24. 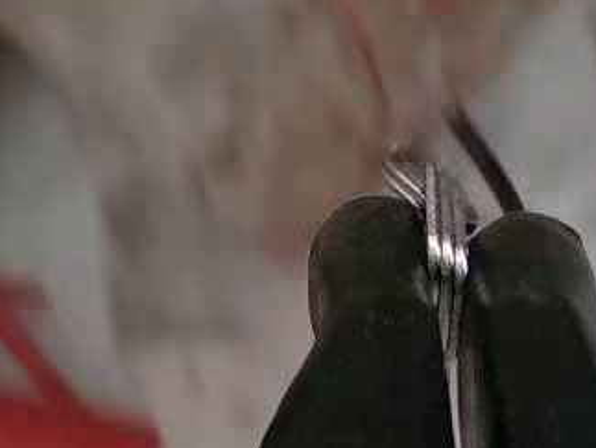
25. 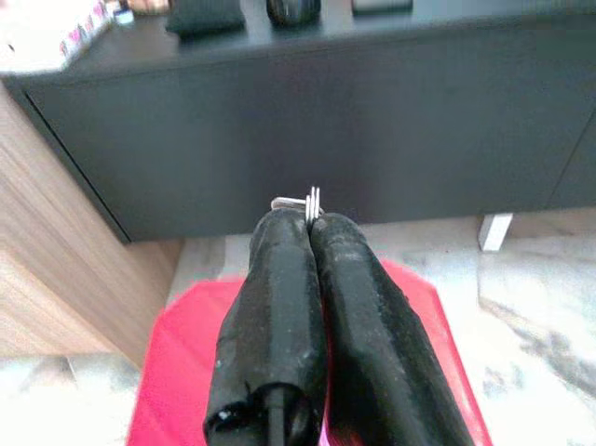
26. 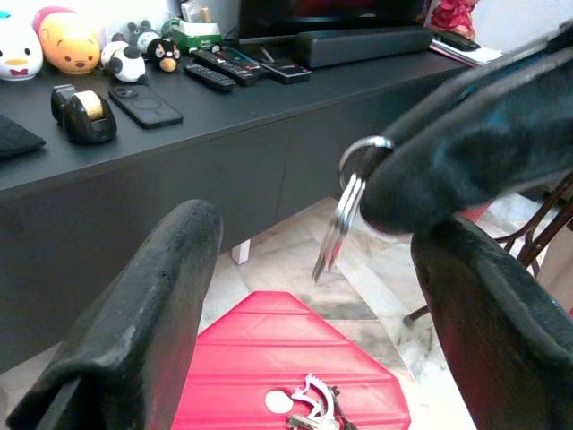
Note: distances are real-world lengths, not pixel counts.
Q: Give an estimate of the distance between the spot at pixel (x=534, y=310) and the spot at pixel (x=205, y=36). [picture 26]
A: 99.3 cm
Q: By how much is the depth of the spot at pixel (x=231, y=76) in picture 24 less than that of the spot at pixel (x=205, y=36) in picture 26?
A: 46.5 cm
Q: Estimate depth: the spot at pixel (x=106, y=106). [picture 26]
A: 53.5 cm
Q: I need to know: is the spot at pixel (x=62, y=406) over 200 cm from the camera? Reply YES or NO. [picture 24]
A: NO
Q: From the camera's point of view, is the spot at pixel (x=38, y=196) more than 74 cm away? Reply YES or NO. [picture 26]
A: NO
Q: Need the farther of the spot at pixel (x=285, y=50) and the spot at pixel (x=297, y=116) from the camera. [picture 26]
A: The spot at pixel (x=285, y=50)
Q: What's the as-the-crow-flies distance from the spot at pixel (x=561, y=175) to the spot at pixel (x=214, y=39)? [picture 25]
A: 55.5 cm
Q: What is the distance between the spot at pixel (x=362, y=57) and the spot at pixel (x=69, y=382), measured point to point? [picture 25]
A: 82.8 cm
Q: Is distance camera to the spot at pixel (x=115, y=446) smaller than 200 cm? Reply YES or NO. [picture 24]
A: YES
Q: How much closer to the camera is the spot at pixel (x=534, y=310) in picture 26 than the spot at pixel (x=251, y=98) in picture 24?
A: 39.7 cm
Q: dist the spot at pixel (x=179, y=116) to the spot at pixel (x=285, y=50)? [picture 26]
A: 49.4 cm
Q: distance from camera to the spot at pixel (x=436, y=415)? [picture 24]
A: 6.1 cm
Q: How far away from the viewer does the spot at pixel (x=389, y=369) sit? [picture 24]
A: 6.5 cm
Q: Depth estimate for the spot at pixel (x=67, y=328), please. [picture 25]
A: 63.1 cm
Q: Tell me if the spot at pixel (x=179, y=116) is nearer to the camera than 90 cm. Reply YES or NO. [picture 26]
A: YES
